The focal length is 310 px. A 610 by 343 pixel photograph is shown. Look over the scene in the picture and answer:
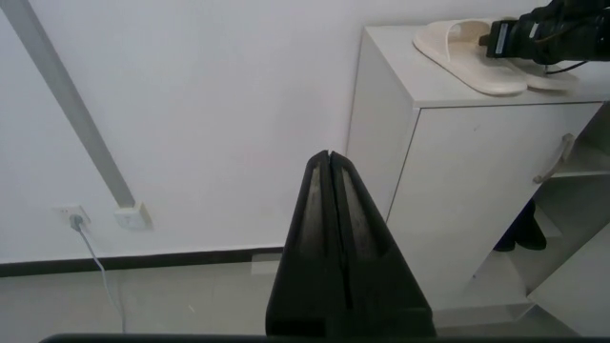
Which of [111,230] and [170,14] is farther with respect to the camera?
[111,230]

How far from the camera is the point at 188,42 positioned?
59.1 cm

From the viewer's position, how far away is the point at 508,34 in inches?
15.76

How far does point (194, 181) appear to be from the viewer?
0.829 meters

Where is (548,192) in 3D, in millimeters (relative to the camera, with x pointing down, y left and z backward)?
(48, -643, -814)

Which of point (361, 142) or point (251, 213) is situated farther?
point (251, 213)

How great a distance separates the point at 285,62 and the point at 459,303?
0.809m

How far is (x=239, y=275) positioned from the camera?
41.84 inches

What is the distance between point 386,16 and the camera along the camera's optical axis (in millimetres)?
594

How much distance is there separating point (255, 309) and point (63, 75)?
799 mm

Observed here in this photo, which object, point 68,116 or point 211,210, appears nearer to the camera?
point 68,116

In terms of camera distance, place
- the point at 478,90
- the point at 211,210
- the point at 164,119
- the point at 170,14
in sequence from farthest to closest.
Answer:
the point at 211,210, the point at 164,119, the point at 170,14, the point at 478,90

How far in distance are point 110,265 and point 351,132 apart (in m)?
0.915

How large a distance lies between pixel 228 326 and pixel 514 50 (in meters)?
0.981

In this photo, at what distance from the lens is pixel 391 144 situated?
477 millimetres

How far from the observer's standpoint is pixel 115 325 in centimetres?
94.5

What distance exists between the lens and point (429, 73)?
17.09 inches

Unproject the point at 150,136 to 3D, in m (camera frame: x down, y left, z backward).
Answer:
(-0.089, 0.357, -0.724)

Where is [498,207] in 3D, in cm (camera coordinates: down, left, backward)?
(5.7, -34.6, -55.1)

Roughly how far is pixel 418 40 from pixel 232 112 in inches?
16.02

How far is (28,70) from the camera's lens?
0.597m

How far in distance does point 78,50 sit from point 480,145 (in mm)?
714

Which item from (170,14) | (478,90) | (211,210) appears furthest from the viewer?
(211,210)
